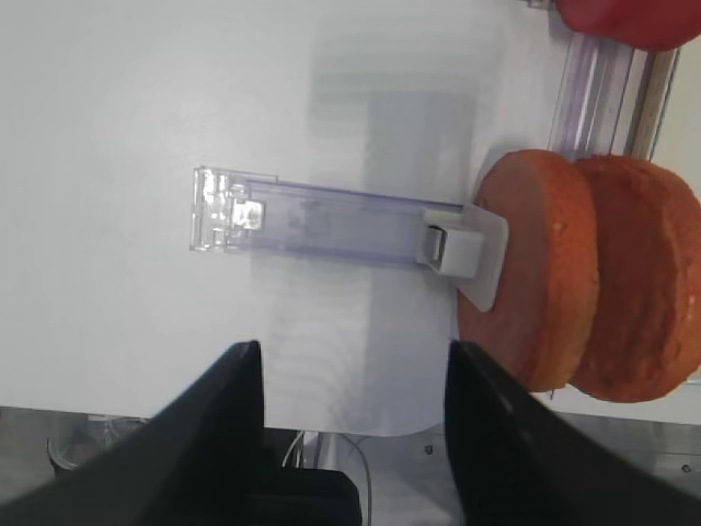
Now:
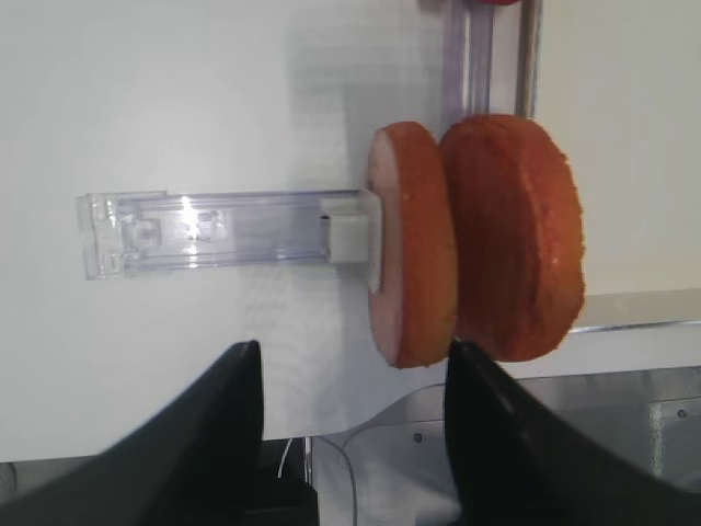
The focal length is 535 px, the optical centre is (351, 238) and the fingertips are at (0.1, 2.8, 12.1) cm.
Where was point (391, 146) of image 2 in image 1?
[535, 173]
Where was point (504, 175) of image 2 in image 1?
[642, 220]
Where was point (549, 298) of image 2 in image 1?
[677, 348]
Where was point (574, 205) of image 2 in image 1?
out of view
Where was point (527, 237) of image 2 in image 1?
[661, 284]
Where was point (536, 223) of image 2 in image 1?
[676, 273]
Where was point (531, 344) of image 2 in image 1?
[644, 389]
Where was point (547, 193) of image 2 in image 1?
[689, 245]
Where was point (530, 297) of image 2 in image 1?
[656, 344]
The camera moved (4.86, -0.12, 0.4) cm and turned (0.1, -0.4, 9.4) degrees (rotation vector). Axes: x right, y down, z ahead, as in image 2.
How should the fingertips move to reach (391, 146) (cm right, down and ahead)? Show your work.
Same point in image 1: (535, 173)
Lens distortion: small
Corrected for the turn = (535, 173) rotated by (-0.1, 0.4, -9.4) degrees = (526, 144)
Disparity in x = 526 − 391 = 135 px
Pixels from centre = 526 − 351 = 175 px
Depth = (focal length × move right − pixels from centre × move ahead) ÷ disparity = (535 × 4.86 − 175 × 0.4) ÷ 135 = (2600.1 − 70) ÷ 135 = 2530.1 ÷ 135 = 18.7 cm
Right of the camera = (x − centre x) × depth ÷ focal length = (391 − 351) × 18.7 ÷ 535 = 1.4 cm
Down from the camera = (y − centre y) × depth ÷ focal length = (146 − 238) × 18.7 ÷ 535 = -3.2 cm
From the fingertips = (right, down, depth) − fingertips = (1.4, -3.2, 18.7) − (0.1, 2.8, 12.1) = (1.3, -6.0, 6.6) cm
Between the fingers? no
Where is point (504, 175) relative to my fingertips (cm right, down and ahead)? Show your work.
Same point in image 1: (642, 220)
Lens distortion: small
Corrected for the turn = (642, 220) rotated by (-0.1, 0.4, -9.4) degrees = (640, 173)
Disparity in x = 640 − 504 = 136 px
Pixels from centre = 640 − 351 = 289 px
Depth = (focal length × move right − pixels from centre × move ahead) ÷ disparity = (535 × 4.86 − 289 × 0.4) ÷ 136 = (2600.1 − 115.6) ÷ 136 = 2484.5 ÷ 136 = 18.3 cm
Right of the camera = (x − centre x) × depth ÷ focal length = (504 − 351) × 18.3 ÷ 535 = 5.2 cm
Down from the camera = (y − centre y) × depth ÷ focal length = (175 − 238) × 18.3 ÷ 535 = -2.2 cm
From the fingertips = (right, down, depth) − fingertips = (5.2, -2.2, 18.3) − (0.1, 2.8, 12.1) = (5.1, -5.0, 6.2) cm
Between the fingers? no
